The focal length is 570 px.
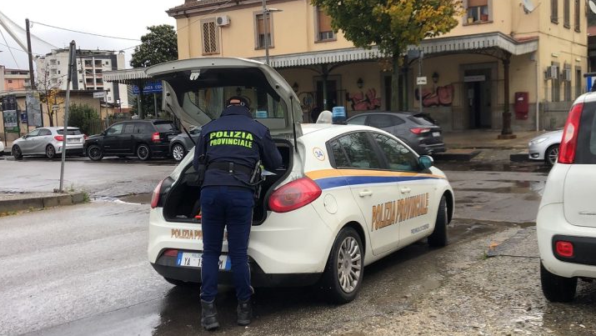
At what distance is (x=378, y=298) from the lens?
4649 millimetres

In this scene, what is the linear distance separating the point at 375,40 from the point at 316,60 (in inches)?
235

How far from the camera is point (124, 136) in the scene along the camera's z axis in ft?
73.0

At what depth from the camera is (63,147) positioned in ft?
39.4

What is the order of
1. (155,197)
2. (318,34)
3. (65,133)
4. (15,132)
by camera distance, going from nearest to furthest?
(155,197), (65,133), (318,34), (15,132)

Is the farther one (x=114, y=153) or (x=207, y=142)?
(x=114, y=153)

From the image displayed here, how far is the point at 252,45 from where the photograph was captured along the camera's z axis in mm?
31185

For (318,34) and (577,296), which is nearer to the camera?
(577,296)

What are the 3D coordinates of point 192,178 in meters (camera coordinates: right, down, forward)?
(-0.86, 0.08, 4.70)

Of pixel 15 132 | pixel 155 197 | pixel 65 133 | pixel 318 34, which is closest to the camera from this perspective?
pixel 155 197

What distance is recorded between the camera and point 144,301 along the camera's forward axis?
494cm

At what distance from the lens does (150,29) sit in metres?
48.5

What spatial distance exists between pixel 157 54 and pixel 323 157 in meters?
45.9

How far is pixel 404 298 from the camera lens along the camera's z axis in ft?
15.0

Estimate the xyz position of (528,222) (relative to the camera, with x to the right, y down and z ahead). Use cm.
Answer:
(317, 75, 786)

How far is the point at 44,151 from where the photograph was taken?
983 inches

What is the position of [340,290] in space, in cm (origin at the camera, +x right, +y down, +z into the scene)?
(33, 95, 446)

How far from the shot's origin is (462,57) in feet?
85.4

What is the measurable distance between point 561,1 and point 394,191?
2592 cm

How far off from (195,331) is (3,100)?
1563 inches

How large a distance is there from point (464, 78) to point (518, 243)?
69.4 feet

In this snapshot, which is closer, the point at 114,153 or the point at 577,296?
the point at 577,296

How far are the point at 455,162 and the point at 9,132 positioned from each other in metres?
33.2
